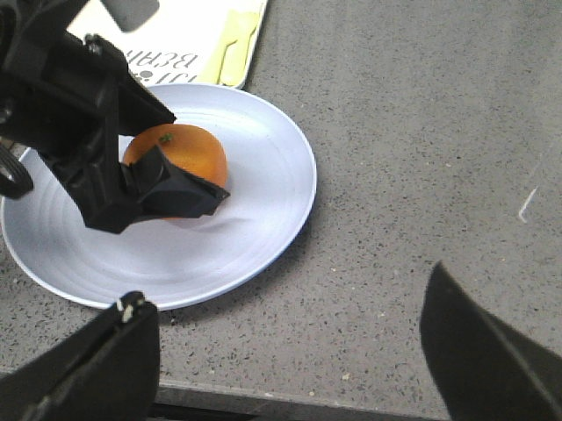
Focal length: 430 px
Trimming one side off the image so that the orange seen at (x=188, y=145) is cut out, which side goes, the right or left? left
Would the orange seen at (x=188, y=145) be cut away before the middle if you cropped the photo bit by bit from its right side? no
